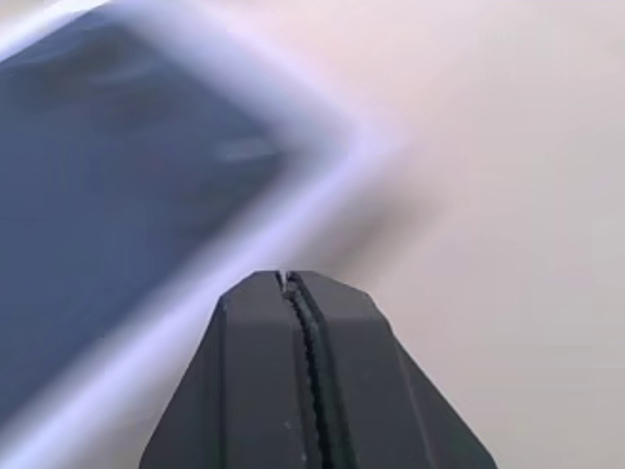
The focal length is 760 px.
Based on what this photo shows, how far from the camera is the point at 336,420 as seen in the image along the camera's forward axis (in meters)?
0.068

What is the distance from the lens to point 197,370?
7.4 cm

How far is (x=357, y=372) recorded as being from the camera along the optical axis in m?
0.072

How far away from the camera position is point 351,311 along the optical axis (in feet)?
0.265

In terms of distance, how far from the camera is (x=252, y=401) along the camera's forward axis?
67mm

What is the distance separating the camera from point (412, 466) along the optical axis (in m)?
0.065

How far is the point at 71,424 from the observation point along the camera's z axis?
124 mm

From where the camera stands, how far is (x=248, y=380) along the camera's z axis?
6.9 cm

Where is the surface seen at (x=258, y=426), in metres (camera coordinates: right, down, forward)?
(-0.005, 0.017, 0.065)

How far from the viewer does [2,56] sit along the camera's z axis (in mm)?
182
